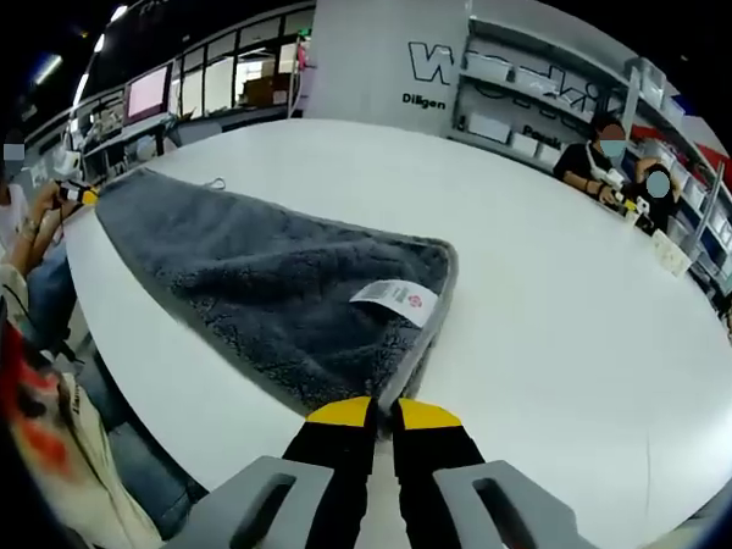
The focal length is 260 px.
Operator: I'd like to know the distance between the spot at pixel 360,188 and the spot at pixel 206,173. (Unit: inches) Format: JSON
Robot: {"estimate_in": 12.5}
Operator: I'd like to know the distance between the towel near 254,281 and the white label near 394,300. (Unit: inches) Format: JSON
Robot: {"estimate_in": 4.0}
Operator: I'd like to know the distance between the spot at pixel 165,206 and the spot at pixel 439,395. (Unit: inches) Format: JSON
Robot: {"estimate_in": 16.1}
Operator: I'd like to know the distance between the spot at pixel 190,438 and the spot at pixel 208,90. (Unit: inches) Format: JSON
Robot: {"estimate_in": 225.3}
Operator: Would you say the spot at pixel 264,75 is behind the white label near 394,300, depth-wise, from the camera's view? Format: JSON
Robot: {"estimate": true}
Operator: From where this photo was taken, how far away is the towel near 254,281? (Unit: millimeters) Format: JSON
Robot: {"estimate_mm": 177}
